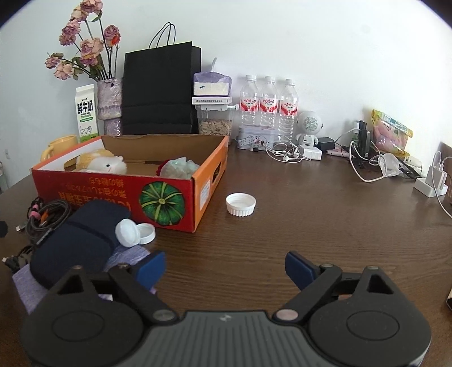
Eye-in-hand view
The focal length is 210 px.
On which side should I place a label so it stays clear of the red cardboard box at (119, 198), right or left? Right.
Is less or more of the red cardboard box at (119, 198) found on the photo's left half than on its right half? More.
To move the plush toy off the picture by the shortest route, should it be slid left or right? Left.
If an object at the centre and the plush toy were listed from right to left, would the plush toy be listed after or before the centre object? After.
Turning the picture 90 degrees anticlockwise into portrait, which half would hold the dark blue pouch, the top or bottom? Bottom.
